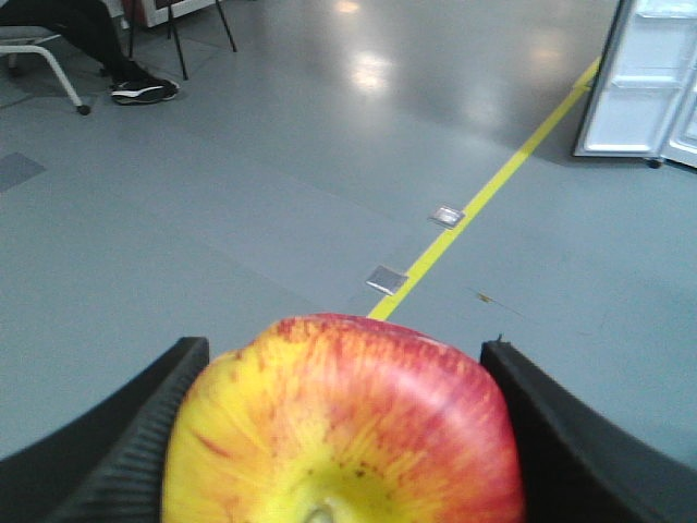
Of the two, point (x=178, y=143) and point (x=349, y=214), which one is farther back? point (x=178, y=143)
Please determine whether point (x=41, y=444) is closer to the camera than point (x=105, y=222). yep
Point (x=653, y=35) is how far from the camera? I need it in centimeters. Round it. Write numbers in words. one hundred ninety-six centimetres
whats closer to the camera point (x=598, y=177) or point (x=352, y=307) point (x=352, y=307)
